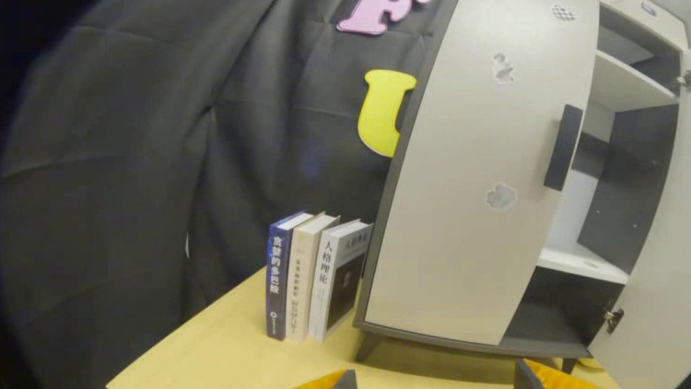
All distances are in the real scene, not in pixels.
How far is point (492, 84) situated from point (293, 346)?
681mm

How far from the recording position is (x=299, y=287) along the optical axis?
55.1 cm

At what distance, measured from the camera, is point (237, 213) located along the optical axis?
97.6 cm

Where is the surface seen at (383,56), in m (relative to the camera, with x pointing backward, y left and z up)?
(-0.896, -0.095, 0.530)

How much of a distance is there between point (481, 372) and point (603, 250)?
1.450ft

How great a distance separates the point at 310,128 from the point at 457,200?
0.66 metres

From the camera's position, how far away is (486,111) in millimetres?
392

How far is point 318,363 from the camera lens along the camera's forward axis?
51.5cm

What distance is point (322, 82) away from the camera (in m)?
0.94

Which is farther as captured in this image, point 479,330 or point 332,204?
point 332,204

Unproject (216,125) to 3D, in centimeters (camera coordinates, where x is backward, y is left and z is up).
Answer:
(-93.6, 46.4, 27.2)

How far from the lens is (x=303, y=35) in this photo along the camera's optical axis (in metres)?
0.93

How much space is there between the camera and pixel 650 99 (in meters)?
0.34

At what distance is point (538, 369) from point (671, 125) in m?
0.65

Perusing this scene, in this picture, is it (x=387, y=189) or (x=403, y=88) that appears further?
(x=403, y=88)

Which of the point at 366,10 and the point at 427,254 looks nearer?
the point at 427,254

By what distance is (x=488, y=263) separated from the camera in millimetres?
424
